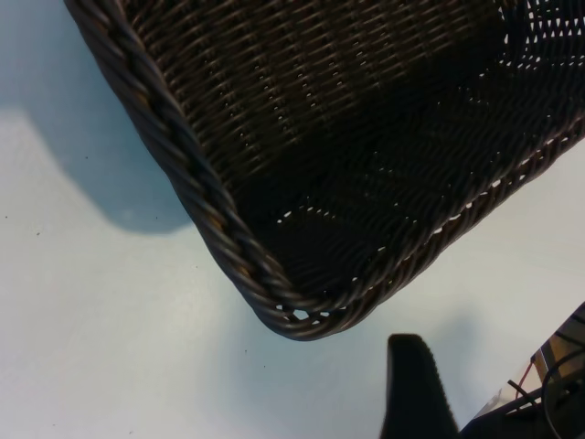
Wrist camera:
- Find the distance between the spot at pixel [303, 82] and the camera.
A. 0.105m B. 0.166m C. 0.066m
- B
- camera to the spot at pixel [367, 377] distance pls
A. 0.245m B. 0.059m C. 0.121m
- A
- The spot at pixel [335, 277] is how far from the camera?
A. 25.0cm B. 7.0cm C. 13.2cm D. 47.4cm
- C
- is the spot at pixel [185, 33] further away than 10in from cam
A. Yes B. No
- B
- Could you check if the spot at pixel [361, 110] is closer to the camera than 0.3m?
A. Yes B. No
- A
